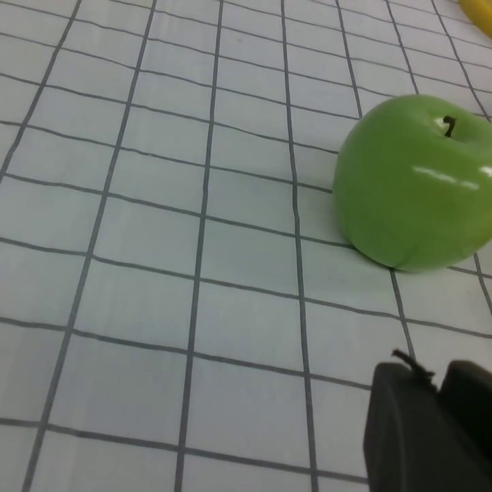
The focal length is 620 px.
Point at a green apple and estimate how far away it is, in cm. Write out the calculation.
Pixel: (426, 161)
Opposite edges: (383, 264), (460, 108)
Size in pixels = √((460 - 383)² + (264 - 108)²) = 174 px
True size ≈ 7.8 cm
Distance = focal length × true size / size in pixels = 620 × 7.8 / 174 = 27.8 cm
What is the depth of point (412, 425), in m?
0.093
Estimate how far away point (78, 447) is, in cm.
21.1
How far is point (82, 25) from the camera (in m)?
0.398
